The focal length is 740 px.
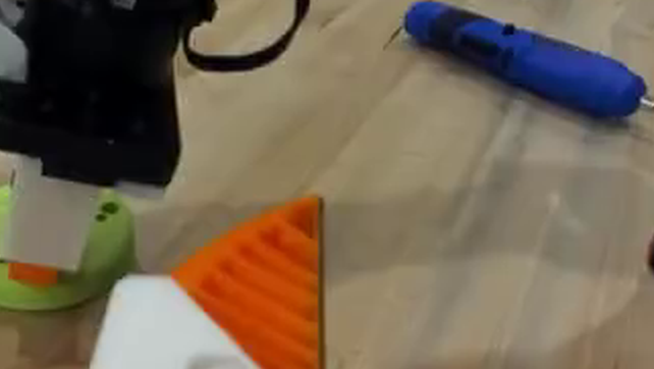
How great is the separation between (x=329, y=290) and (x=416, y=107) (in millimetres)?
220

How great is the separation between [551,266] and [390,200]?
0.105m

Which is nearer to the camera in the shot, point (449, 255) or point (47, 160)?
point (47, 160)

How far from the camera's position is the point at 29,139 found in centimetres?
25.1

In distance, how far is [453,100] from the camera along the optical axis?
1.937 feet

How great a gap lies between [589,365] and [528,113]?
25.6 centimetres

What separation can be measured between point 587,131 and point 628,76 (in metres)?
0.050

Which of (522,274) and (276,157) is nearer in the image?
(522,274)

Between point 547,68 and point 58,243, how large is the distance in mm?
425

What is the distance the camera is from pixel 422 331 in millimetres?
388

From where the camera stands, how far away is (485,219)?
47.4 cm

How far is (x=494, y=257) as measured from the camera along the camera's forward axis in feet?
1.460

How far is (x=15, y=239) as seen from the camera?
0.287m

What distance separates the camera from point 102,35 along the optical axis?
25.4 cm

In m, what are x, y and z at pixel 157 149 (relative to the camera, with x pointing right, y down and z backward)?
(-0.061, -0.012, -0.266)

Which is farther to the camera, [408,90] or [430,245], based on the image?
[408,90]

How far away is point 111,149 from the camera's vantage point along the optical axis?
26.0cm

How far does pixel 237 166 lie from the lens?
48.3 cm

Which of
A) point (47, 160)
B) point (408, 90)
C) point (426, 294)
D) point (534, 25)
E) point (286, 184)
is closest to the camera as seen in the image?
point (47, 160)

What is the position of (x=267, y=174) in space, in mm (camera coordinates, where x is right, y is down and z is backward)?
(-38, -6, -480)

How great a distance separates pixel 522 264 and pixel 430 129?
145 millimetres

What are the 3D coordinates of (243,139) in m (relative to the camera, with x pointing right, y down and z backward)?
(-0.057, -0.031, -0.508)

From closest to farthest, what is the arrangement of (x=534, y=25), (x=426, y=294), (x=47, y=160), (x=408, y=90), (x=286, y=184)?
1. (x=47, y=160)
2. (x=426, y=294)
3. (x=286, y=184)
4. (x=408, y=90)
5. (x=534, y=25)
